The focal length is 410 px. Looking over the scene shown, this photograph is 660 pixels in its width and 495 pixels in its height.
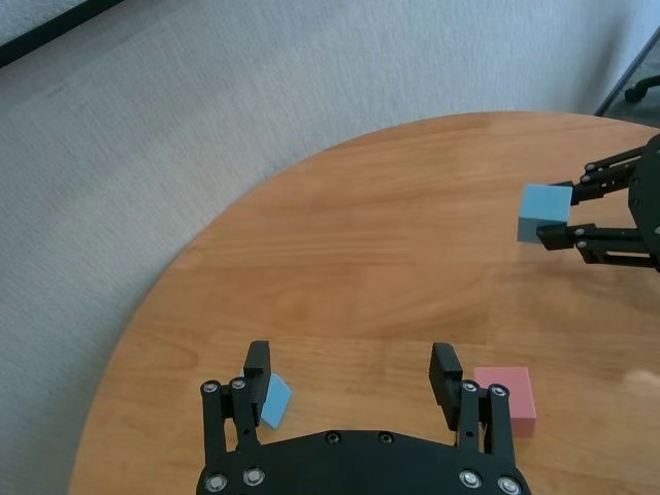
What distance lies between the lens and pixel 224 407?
141 millimetres

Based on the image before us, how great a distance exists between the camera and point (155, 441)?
12.64 inches

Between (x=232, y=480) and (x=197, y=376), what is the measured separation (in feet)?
0.90

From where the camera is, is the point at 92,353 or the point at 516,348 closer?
the point at 516,348

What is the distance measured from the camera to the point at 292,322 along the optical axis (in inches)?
14.08

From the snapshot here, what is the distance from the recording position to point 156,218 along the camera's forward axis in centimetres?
45.5

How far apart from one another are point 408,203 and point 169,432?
298mm

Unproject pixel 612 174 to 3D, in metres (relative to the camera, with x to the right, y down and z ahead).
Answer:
(0.188, -0.050, 0.262)

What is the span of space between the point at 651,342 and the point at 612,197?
0.444 feet

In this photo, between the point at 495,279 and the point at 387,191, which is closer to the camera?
the point at 495,279

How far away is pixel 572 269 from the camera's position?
30.1cm

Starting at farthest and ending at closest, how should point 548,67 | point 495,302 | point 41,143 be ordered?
point 548,67 → point 41,143 → point 495,302

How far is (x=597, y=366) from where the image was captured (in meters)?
0.25

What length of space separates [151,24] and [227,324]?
29.8 centimetres

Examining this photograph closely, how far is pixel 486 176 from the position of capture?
39.8 centimetres

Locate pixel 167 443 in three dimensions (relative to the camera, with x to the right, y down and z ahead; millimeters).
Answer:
(-124, 152, 317)

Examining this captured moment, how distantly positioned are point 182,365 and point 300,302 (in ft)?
0.40

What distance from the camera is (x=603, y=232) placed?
0.24 m

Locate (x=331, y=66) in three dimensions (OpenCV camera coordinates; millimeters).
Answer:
(9, -256, 556)

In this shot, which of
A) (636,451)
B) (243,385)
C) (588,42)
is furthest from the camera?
(588,42)

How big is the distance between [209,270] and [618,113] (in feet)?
5.48

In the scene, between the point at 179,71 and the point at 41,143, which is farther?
the point at 179,71

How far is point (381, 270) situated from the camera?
1.192 ft
